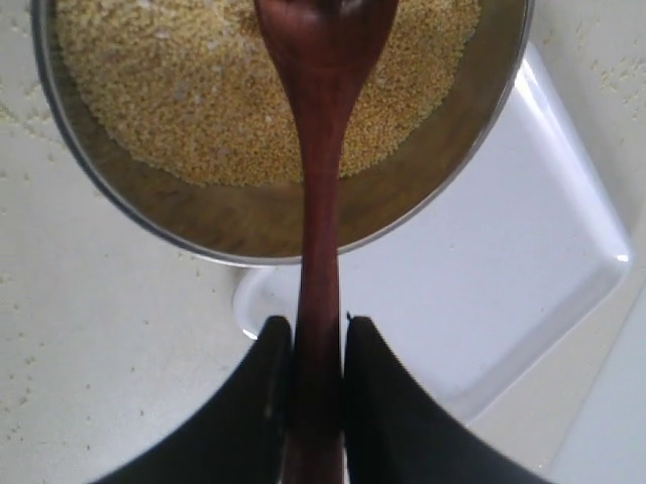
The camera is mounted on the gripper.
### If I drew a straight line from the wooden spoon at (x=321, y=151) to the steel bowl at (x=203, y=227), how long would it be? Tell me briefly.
I get 0.060 m.

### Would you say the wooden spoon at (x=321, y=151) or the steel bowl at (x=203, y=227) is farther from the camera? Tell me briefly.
It's the steel bowl.

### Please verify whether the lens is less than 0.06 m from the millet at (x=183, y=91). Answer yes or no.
no

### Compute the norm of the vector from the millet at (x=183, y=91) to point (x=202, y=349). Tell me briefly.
About 0.153 m, straight-line.

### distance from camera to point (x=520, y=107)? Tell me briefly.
About 0.258 m from the camera.

